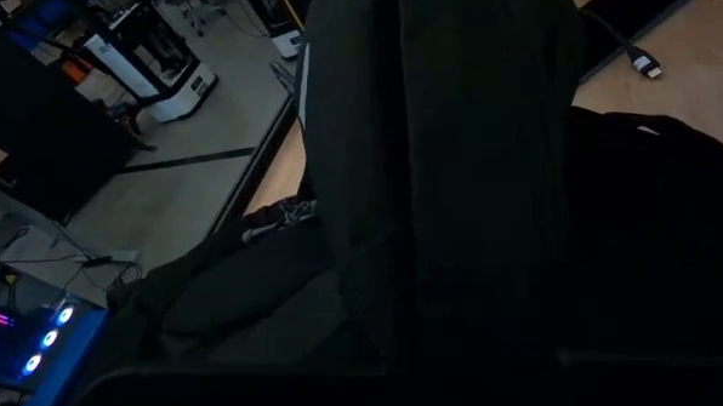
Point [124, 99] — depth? The depth is 11 feet.
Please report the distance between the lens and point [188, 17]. About 14 feet.
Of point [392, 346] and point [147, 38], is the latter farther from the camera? yes
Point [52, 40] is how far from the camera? It's roughly 10 feet from the lens.
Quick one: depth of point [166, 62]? 11 feet, roughly.
